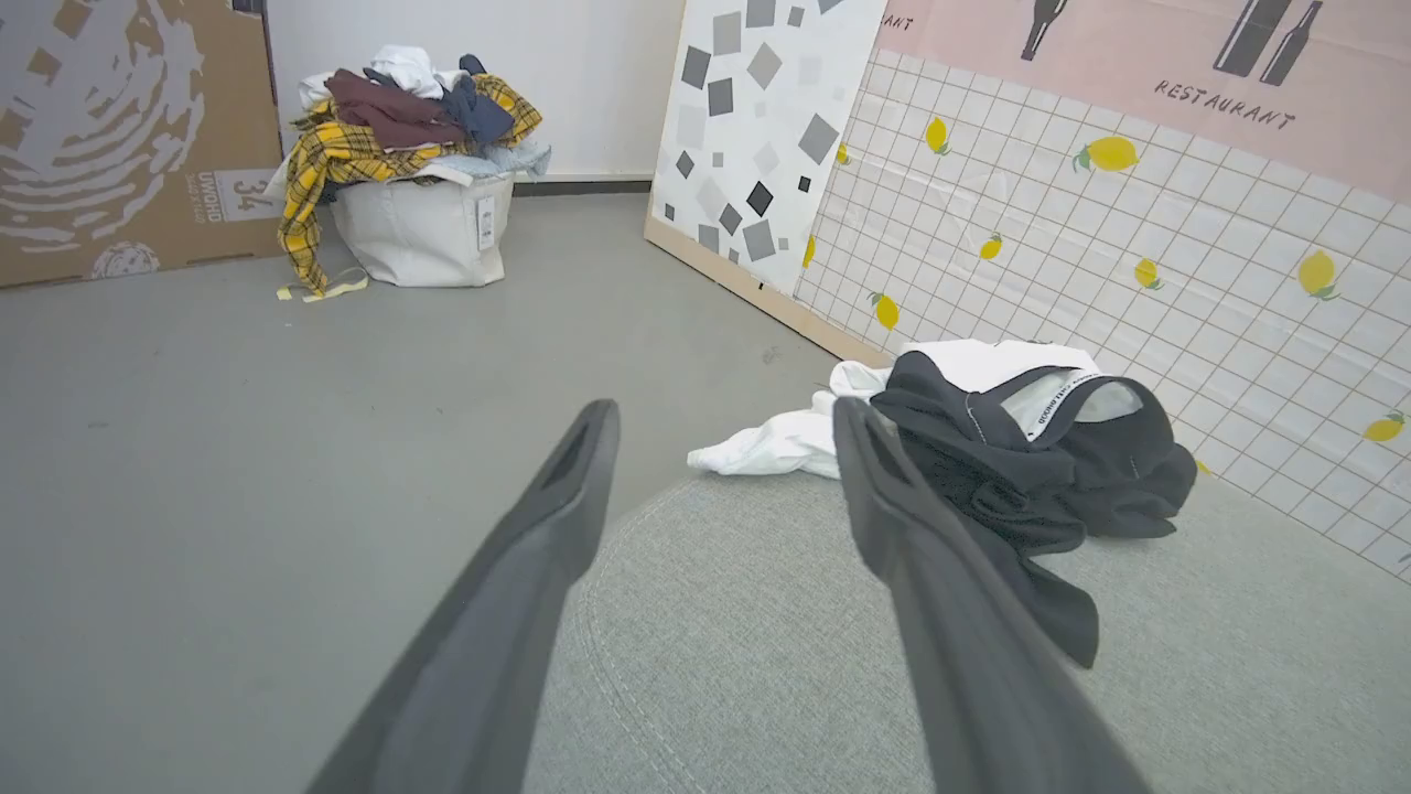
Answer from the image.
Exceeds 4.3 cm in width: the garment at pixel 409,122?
Yep
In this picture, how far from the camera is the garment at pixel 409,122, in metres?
~0.972 m
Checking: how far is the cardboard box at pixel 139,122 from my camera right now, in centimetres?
~90.3 cm
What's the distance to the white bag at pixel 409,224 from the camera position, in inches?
~42.8 in
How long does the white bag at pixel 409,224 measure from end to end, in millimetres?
~329 mm
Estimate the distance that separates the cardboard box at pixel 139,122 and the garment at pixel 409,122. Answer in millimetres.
~467 mm
